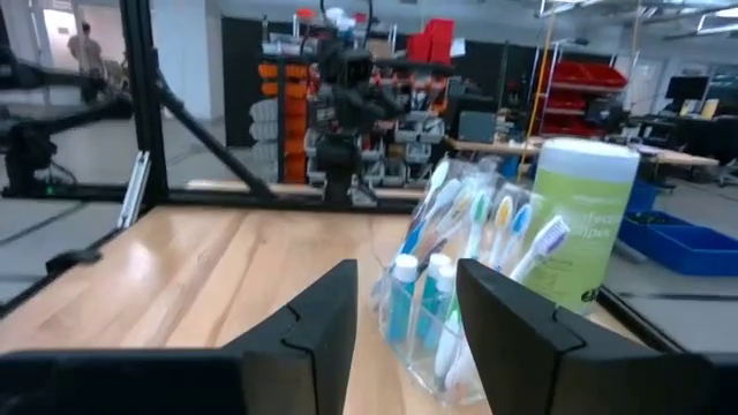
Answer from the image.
**What is the distance between the camera and the spot at pixel 646,324?
1. 44.2 cm 2. 81.9 cm 3. 12.9 cm 4. 23.8 cm**
1.

**How distant is the spot at pixel 277,268 from the spot at pixel 185,21?
1. 524.7 cm 2. 887.3 cm**
1.

**Is the spot at pixel 178,152 nearer the camera than the spot at pixel 277,268 is?
1. No 2. Yes**
1.

**Of the two, the spot at pixel 488,306 and the spot at pixel 398,397, which is closest to the camera?
1. the spot at pixel 398,397 2. the spot at pixel 488,306**
2.

**Is the spot at pixel 429,172 farther from the camera than the spot at pixel 185,21?
1. No 2. Yes**
1.

**Find the real distance, not the image one, between the spot at pixel 429,172 and the spot at pixel 488,306.
1. 237.7 cm 2. 168.3 cm**
1.

